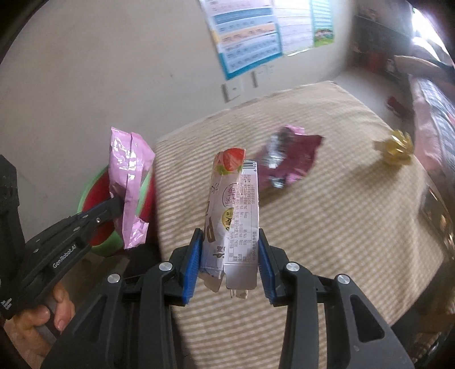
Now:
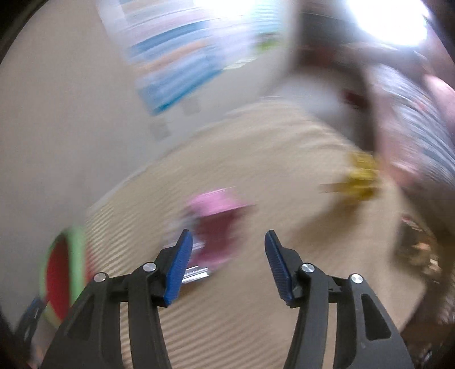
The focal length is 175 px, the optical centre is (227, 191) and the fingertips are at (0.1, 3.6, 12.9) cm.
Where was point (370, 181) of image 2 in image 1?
[405, 151]
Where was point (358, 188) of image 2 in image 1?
[396, 153]
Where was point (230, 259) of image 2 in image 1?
[302, 177]
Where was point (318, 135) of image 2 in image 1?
[368, 115]
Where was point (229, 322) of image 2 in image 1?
[299, 229]
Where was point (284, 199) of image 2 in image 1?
[342, 148]
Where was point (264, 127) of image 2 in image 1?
[325, 100]
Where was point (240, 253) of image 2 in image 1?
[310, 175]
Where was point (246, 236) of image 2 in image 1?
[314, 164]
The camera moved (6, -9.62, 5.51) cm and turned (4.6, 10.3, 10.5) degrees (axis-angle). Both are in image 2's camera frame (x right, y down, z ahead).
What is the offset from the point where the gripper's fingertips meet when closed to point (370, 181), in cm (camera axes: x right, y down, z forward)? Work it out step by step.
Match in image 1: (405, 151)
Lens distortion: too large to triangulate
Depth ≈ 16.9 cm
Right of the camera ≈ 18.3 cm
Down from the camera ≈ -1.3 cm
From the fingertips = (right, down, depth) - fingertips = (18.3, -1.3, 16.9) - (0.1, 3.6, 12.9) = (18.2, -4.9, 4.0) cm
Would the fingertips close on that exact spot? no
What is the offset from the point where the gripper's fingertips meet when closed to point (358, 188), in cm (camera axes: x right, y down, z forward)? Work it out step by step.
Match in image 1: (396, 153)
Lens distortion: too large to triangulate
Depth ≈ 17.4 cm
Right of the camera ≈ 16.4 cm
Down from the camera ≈ -0.4 cm
From the fingertips = (right, down, depth) - fingertips = (16.4, -0.4, 17.4) - (0.1, 3.6, 12.9) = (16.3, -4.0, 4.5) cm
Would the fingertips close on that exact spot? no
